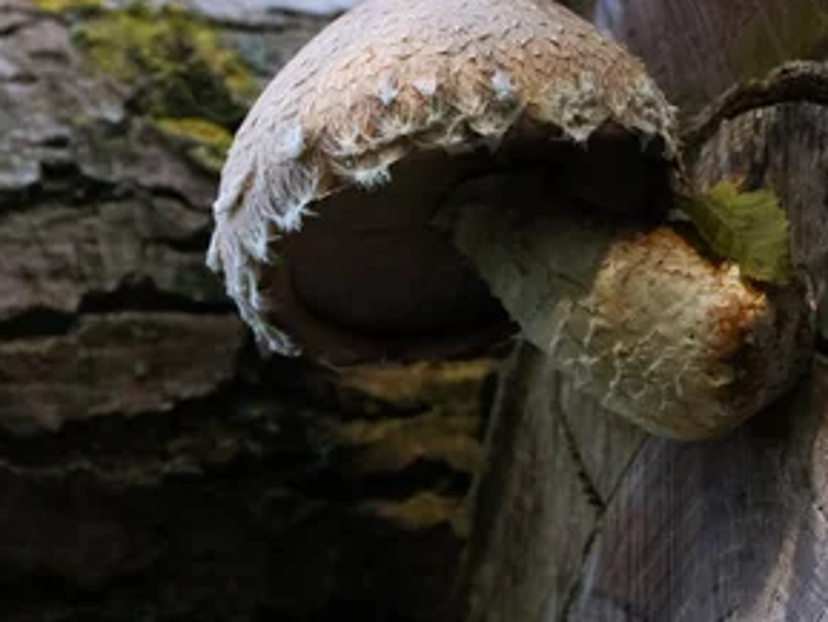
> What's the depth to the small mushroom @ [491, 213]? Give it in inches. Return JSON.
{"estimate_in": 31.4}
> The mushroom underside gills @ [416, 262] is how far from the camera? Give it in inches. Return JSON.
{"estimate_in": 33.5}
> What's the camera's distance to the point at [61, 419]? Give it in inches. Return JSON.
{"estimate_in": 37.2}
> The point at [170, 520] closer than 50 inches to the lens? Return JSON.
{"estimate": true}
